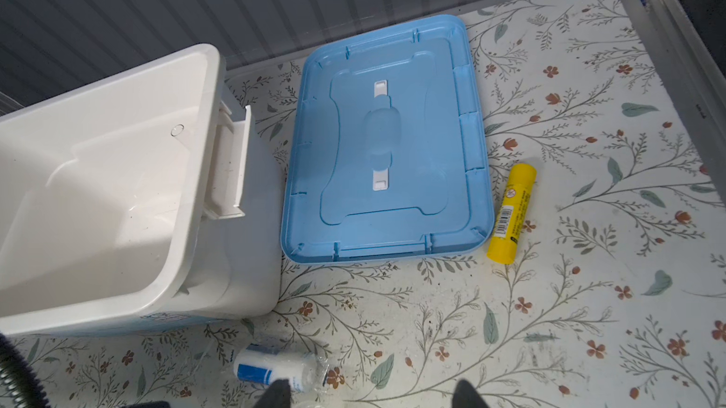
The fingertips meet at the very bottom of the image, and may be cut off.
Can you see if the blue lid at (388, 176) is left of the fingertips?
No
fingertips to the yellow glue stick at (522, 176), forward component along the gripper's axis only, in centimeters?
23.7 cm
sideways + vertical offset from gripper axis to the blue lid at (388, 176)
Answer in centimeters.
Right 2.6 cm, down 4.3 cm
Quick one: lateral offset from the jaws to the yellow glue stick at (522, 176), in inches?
Right 6.2 in
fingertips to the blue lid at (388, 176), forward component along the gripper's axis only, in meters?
0.301 m
